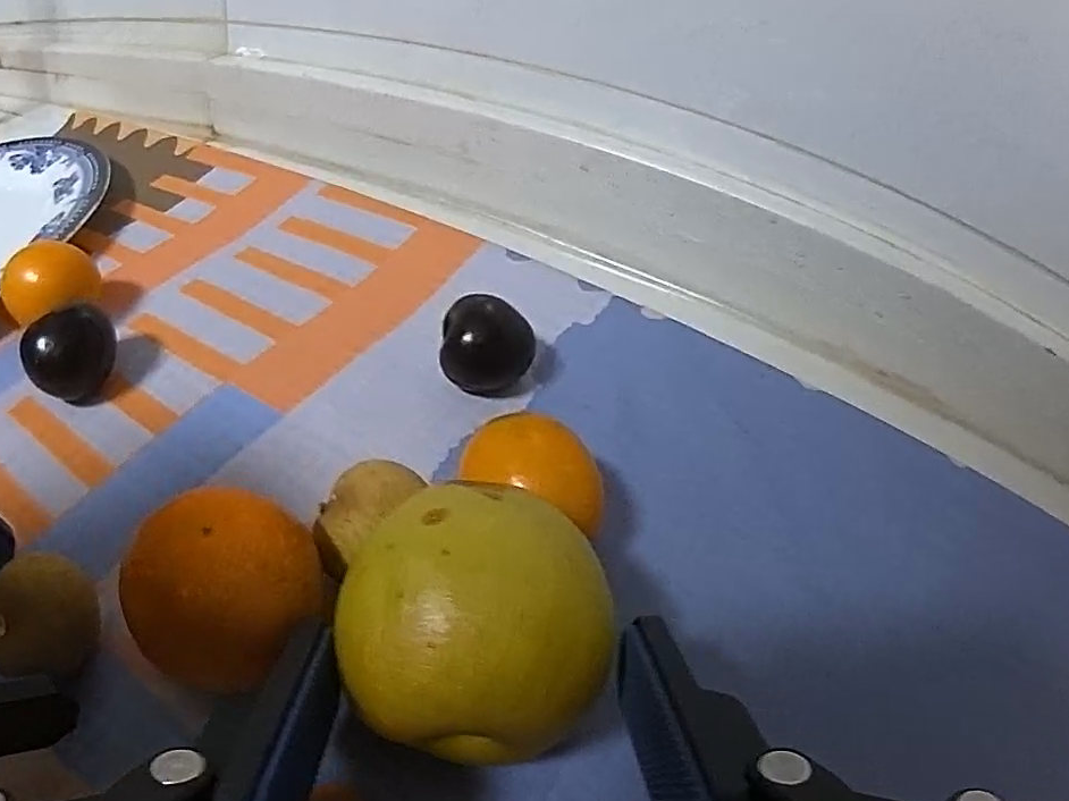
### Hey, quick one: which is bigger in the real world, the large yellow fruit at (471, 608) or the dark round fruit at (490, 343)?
The large yellow fruit

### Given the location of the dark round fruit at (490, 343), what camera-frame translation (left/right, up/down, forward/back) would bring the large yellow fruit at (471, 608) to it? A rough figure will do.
Right 0cm / up 5cm / forward 8cm

